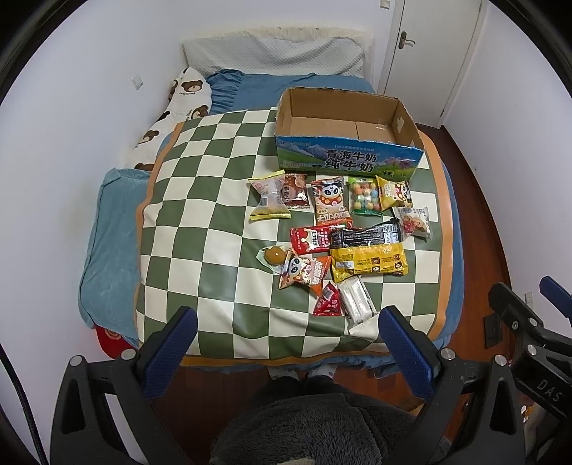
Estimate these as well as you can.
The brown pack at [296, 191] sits 50 centimeters from the camera.
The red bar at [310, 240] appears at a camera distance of 46 centimeters.
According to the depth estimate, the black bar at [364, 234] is 42 centimeters from the camera.
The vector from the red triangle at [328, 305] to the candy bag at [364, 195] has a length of 25 centimeters.
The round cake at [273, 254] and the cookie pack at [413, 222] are 31 centimeters apart.
